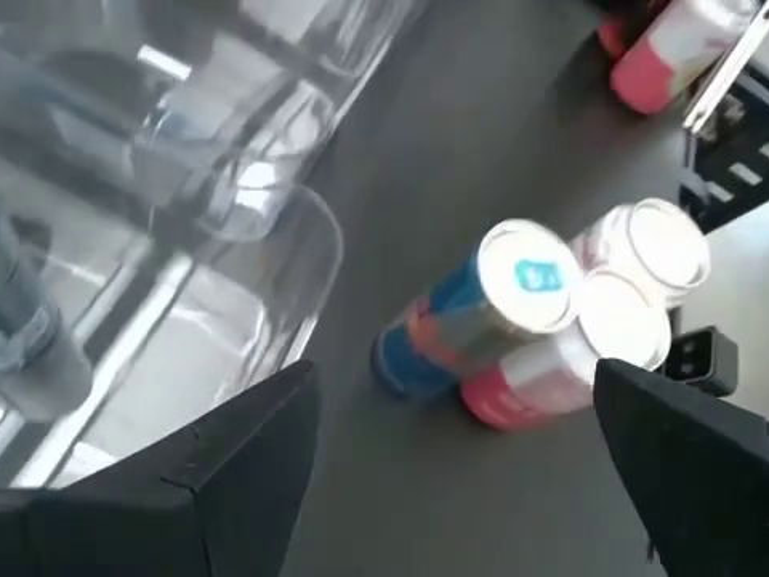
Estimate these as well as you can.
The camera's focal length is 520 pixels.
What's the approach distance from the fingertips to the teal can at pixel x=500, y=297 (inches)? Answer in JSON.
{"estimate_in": 3.9}
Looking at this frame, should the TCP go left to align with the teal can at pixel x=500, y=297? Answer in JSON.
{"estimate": false}
